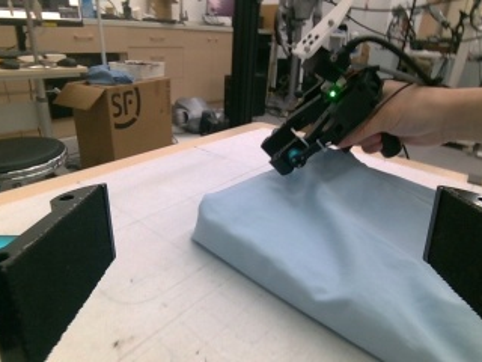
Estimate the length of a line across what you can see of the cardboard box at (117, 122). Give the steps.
True size ~ 55.9 cm
Edge pixels: (75, 124), (170, 121)
Size in the image = sqrt((170 - 75)**2 + (124 - 121)**2) = 95 px
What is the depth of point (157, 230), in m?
0.32
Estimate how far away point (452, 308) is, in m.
0.21
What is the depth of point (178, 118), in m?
2.61
